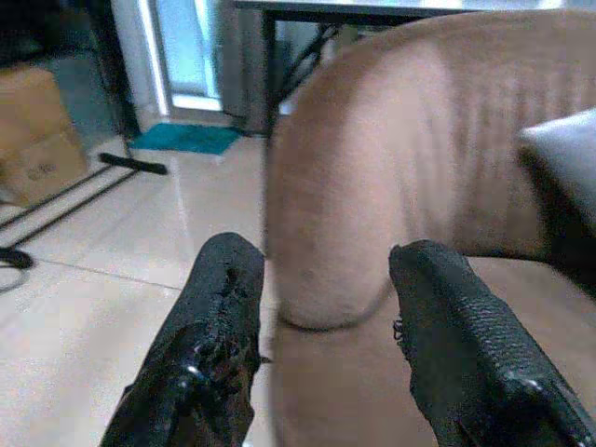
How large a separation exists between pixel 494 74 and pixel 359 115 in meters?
0.258

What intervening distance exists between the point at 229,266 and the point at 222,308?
1.3 cm

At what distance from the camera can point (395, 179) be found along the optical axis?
0.504m

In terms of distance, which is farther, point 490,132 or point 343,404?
point 490,132

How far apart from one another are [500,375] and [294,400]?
0.437 meters

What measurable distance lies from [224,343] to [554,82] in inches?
26.70

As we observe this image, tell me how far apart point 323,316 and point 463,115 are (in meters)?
0.364

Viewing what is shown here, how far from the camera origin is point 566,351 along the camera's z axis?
452 mm

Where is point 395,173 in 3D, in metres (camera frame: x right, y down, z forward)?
(0.133, -0.061, 0.503)

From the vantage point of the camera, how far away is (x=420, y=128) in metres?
0.534

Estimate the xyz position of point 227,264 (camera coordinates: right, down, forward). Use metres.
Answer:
(-0.014, 0.009, 0.079)

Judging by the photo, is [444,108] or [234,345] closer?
[234,345]

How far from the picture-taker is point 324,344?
491 millimetres

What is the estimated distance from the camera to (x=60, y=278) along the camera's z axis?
1121mm

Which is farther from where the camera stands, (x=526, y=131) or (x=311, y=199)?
(x=526, y=131)

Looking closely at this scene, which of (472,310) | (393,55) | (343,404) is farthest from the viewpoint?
(393,55)

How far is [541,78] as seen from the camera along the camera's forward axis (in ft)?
1.846

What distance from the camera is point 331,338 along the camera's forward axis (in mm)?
497

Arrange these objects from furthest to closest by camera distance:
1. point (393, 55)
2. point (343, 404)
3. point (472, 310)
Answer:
point (393, 55) → point (343, 404) → point (472, 310)

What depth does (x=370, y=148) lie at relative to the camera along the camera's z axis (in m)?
0.462

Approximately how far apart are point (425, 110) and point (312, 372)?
390 mm

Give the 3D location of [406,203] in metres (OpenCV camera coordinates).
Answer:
(0.157, -0.023, 0.533)

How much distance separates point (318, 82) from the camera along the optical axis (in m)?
0.507
